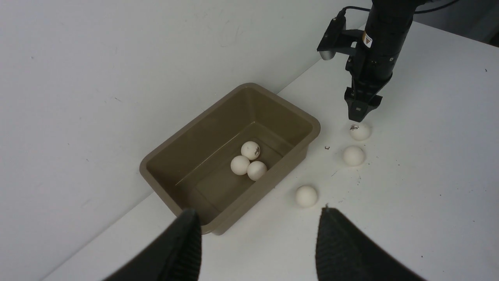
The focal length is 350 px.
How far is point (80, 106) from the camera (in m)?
0.555
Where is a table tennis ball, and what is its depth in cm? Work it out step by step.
Position in the image: (354, 156)
Endpoints: (342, 155), (364, 155)
Span in the image = 364 - 342 = 22 px
Actual span ≈ 3.9 cm
Distance from the camera = focal length * actual span / span in the image = 350 * 3.9 / 22 = 62.0 cm
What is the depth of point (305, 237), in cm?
60.8
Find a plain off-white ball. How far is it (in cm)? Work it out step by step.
Position in the image: (305, 198)
Endpoints: (295, 196), (317, 196)
Span in the image = 317 - 295 = 22 px
Actual span ≈ 3.9 cm
Distance from the camera = focal length * actual span / span in the image = 350 * 3.9 / 22 = 62.0 cm
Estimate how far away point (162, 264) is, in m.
0.081
